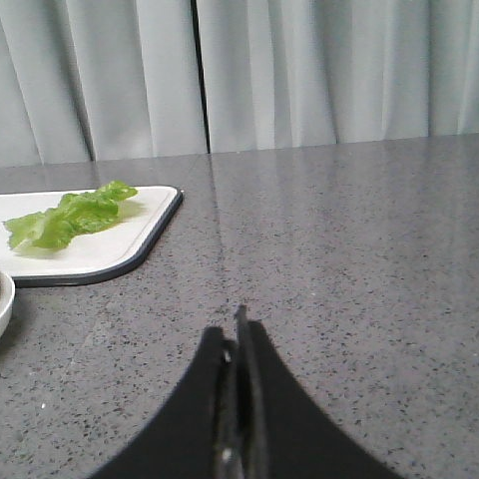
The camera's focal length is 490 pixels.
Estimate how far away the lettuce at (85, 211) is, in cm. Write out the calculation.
True size ~ 13.5 cm
Edges: (9, 246), (134, 189)
Apparent size = sqrt((134 - 9)**2 + (246 - 189)**2) = 137 px
Distance = focal length * true size / apparent size = 490 * 13.5 / 137 = 48.3 cm
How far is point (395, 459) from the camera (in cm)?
20.9
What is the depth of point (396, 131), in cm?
74.1
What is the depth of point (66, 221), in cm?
47.9
